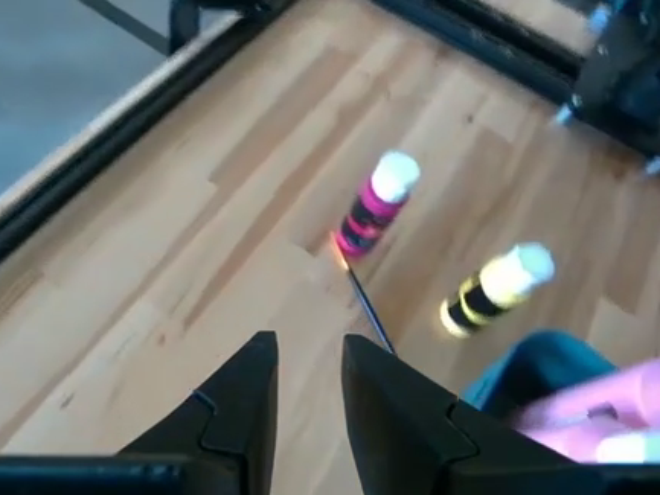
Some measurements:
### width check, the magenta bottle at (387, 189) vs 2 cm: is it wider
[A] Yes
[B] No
A

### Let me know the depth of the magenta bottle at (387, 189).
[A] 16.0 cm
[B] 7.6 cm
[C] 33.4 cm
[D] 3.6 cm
C

